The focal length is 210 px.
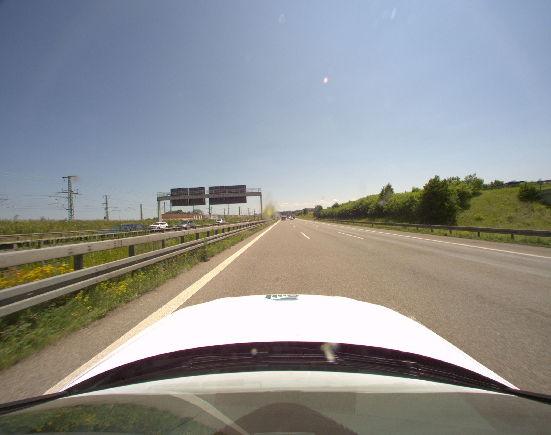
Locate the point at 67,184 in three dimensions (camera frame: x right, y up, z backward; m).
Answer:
(-47.38, 7.01, -46.15)

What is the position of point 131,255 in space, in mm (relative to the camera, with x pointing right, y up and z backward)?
(-3698, -963, -5146)

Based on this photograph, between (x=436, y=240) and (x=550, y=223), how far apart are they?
26.0 meters

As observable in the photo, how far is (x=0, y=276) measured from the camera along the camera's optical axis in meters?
3.75

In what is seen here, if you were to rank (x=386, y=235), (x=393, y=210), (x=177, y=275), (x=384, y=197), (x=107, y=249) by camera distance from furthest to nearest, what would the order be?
1. (x=384, y=197)
2. (x=393, y=210)
3. (x=386, y=235)
4. (x=177, y=275)
5. (x=107, y=249)

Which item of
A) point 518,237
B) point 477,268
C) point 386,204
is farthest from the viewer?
point 386,204

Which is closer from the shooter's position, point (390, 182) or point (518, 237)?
point (518, 237)

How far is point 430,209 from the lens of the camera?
1239 inches

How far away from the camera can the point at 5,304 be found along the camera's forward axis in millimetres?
2445

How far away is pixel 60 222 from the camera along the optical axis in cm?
3082

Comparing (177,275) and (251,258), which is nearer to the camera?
(177,275)

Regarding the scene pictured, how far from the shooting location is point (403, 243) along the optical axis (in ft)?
38.9

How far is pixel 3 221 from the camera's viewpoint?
79.6 feet

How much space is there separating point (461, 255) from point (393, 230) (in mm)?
15554

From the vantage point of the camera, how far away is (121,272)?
4.22m

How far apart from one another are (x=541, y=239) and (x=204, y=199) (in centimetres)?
5020

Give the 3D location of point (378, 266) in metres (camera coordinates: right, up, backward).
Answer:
(3.08, -1.53, -6.40)

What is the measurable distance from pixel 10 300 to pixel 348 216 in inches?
2935

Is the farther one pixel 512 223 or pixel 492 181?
pixel 492 181

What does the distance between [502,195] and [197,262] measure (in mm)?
45771

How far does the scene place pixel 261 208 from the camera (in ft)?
157

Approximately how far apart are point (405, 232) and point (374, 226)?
8.43 m

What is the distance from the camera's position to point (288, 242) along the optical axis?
43.2 ft
